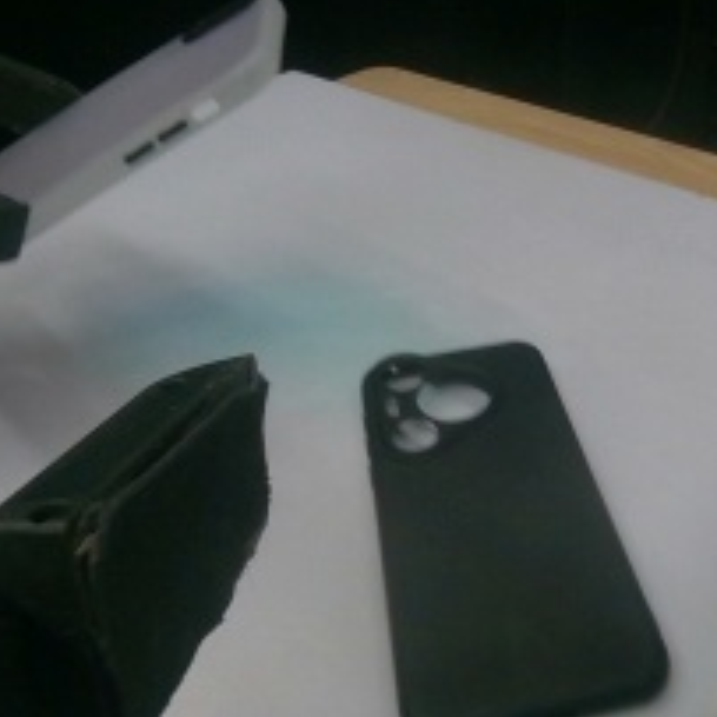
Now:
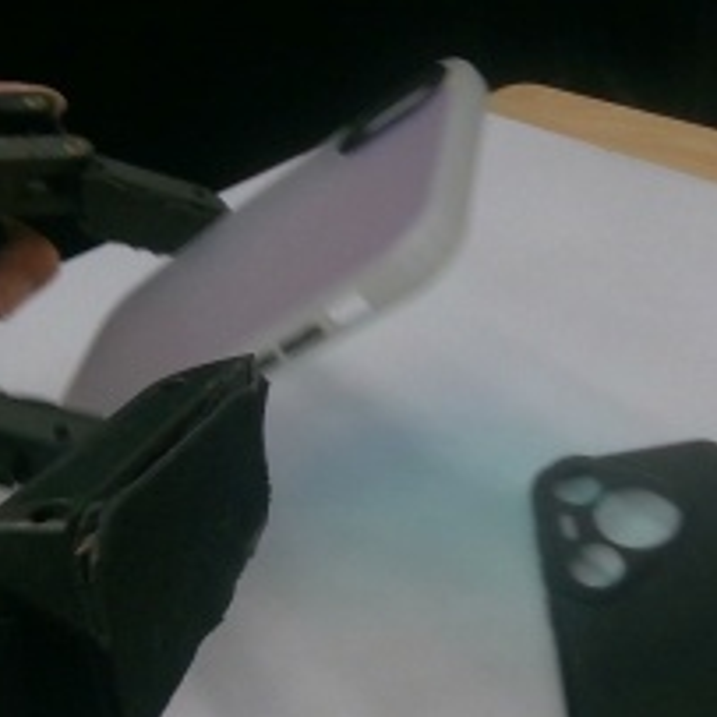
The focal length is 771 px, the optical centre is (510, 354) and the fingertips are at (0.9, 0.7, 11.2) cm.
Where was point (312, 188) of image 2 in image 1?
[159, 68]
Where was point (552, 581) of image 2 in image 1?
[374, 449]
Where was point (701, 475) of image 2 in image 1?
[512, 368]
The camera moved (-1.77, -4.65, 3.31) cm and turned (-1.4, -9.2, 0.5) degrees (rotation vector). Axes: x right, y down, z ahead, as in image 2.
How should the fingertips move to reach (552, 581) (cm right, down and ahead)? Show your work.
Same point in image 1: (374, 449)
Lens distortion: small
Corrected for the turn = (374, 449) rotated by (1.4, 9.2, -0.5) degrees = (500, 429)
Disparity in y = 429 - 581 = -152 px
Pixels from centre = 429 - 354 = 75 px
Depth = (focal length * move down - pixels from centre * move ahead) / disparity = (771 * (-4.65) - 75 * 3.31) / (-152) = (-3585.15 - 248.25) / (-152) = -3833.4 / (-152) = 25.2 cm
Right of the camera = (x - centre x) * depth / focal length = (552 - 510) * 25.2 / 771 = 1.4 cm
Down from the camera = (y - centre y) * depth / focal length = (581 - 354) * 25.2 / 771 = 7.4 cm
From the fingertips = (right, down, depth) - fingertips = (1.4, 7.4, 25.2) - (0.9, 0.7, 11.2) = (0.5, 6.7, 14.0) cm
Is that point where the fingertips would close? no
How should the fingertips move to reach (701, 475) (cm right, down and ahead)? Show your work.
Same point in image 1: (512, 368)
Lens distortion: small
Corrected for the turn = (512, 368) rotated by (1.4, 9.2, -0.5) degrees = (637, 349)
Disparity in y = 349 - 475 = -126 px
Pixels from centre = 349 - 354 = -5 px
Depth = (focal length * move down - pixels from centre * move ahead) / disparity = (771 * (-4.65) - (-5) * 3.31) / (-126) = (-3585.15 - (-16.55)) / (-126) = -3568.6 / (-126) = 28.3 cm
Right of the camera = (x - centre x) * depth / focal length = (701 - 510) * 28.3 / 771 = 7.0 cm
Down from the camera = (y - centre y) * depth / focal length = (475 - 354) * 28.3 / 771 = 4.4 cm
From the fingertips = (right, down, depth) - fingertips = (7.0, 4.4, 28.3) - (0.9, 0.7, 11.2) = (6.1, 3.7, 17.1) cm
Is that point where the fingertips would close? no
